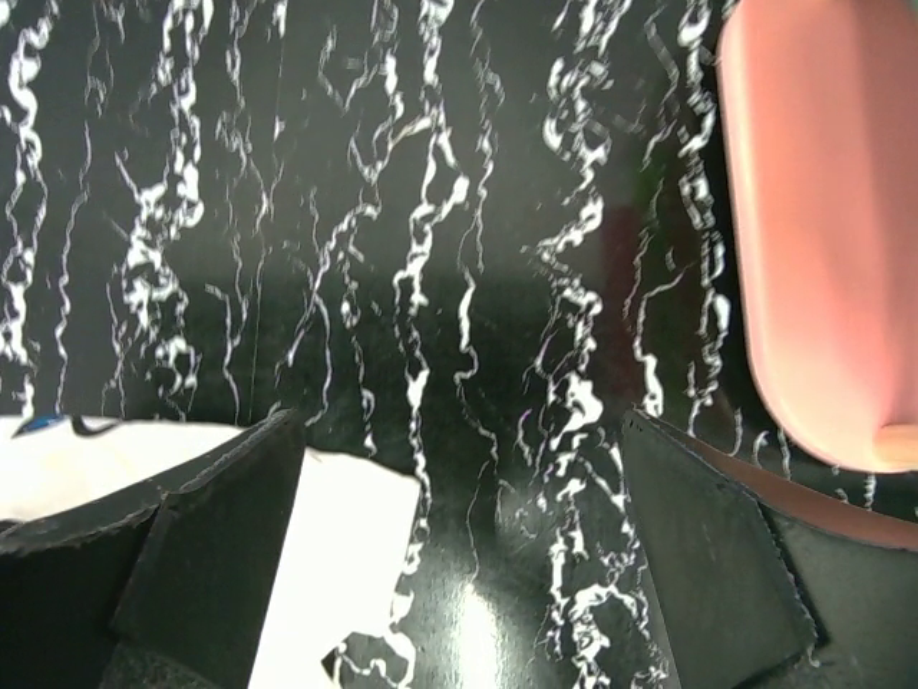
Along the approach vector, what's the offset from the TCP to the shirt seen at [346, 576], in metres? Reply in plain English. The fingertips would draw level with the shirt seen at [346, 576] after a forward move of 0.056 m.
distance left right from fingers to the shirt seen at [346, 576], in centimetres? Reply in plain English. The left/right gap between the gripper fingers and the shirt seen at [346, 576] measures 8.4 cm left.
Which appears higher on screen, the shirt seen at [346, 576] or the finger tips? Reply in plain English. The finger tips are higher in the frame.
